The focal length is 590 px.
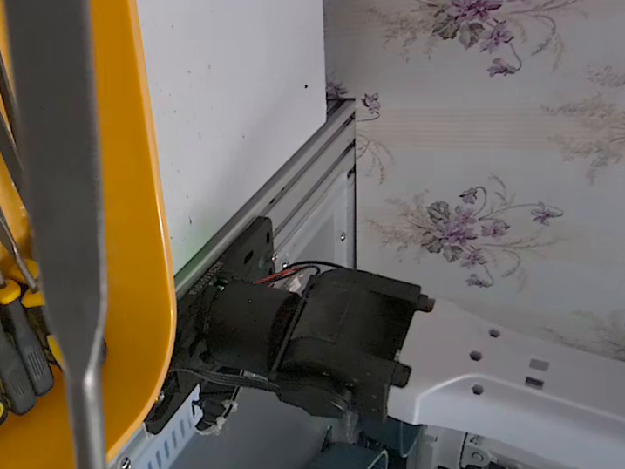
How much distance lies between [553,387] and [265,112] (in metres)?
0.28

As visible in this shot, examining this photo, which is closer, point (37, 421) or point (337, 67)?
point (37, 421)

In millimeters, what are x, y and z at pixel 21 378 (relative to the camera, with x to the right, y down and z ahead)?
(-139, 65, 256)

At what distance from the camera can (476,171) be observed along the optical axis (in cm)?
69.5

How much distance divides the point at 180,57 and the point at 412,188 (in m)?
0.39

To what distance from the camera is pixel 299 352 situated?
395mm

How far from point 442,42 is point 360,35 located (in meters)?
0.08

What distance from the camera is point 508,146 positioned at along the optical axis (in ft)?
2.20

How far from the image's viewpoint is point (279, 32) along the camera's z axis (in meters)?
0.51

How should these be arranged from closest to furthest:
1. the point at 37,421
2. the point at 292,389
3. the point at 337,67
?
the point at 37,421, the point at 292,389, the point at 337,67

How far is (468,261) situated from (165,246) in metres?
0.52

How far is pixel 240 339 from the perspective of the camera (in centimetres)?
41.6

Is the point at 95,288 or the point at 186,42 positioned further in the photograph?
the point at 186,42

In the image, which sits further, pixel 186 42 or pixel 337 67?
pixel 337 67

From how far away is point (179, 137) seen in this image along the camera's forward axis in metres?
0.40

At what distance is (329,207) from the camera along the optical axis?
672 millimetres

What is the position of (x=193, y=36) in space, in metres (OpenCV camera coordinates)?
(-0.080, -0.123, 0.398)

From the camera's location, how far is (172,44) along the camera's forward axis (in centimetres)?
37.6

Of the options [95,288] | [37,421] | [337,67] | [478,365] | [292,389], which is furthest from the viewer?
[337,67]

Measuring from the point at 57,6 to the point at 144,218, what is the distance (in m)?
0.23

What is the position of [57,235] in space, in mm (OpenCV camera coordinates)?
(-27, 0, 58)

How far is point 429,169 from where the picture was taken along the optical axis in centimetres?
71.0

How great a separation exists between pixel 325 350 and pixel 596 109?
36.8cm
